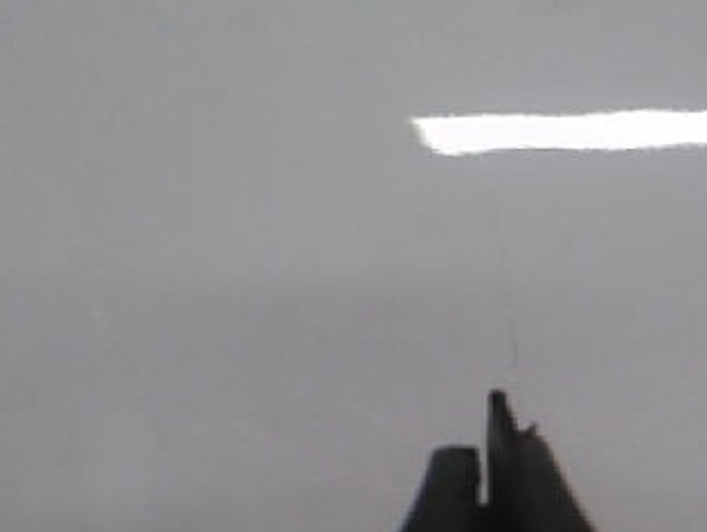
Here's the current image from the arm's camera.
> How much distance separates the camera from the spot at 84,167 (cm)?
32 cm
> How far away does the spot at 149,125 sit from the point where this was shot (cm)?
32 cm
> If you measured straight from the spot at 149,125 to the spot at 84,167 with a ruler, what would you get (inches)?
1 in
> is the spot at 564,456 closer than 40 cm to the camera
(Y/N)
Y
